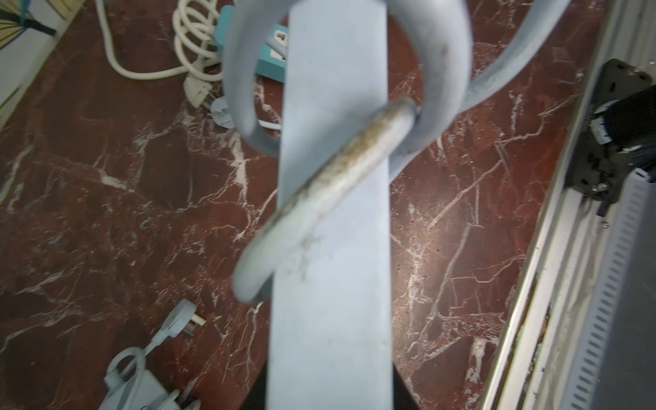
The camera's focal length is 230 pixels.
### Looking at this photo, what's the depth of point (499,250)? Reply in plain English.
The estimated depth of point (499,250) from the camera is 31.5 centimeters.

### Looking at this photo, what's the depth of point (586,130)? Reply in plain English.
The estimated depth of point (586,130) from the camera is 33.2 centimeters.

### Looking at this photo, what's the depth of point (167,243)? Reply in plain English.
The estimated depth of point (167,243) from the camera is 29.5 centimeters.

